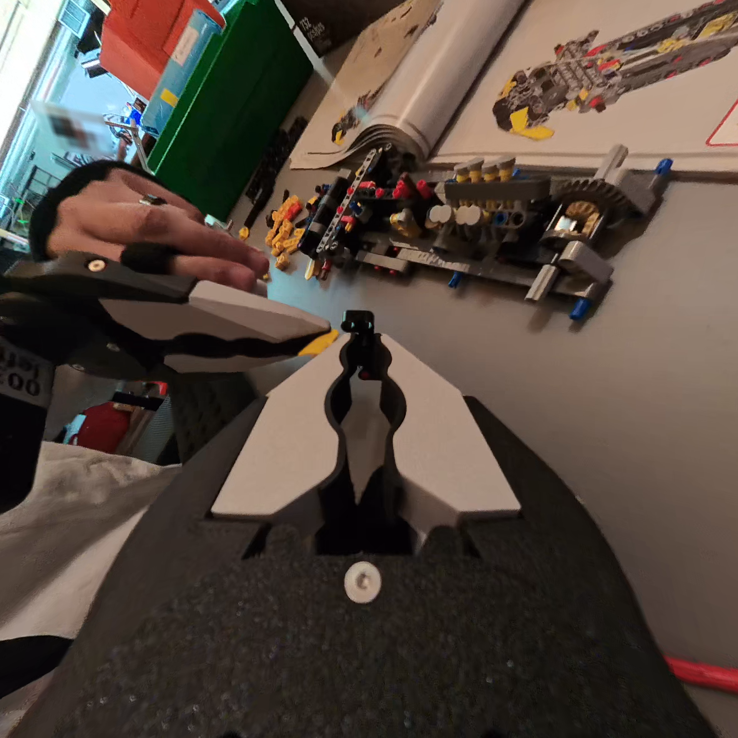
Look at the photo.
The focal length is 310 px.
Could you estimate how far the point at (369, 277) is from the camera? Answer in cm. It's 23.2 cm away.
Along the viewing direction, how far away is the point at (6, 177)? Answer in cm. Close to 407.3 cm.
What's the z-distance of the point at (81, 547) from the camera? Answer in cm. The depth is 22.2 cm.
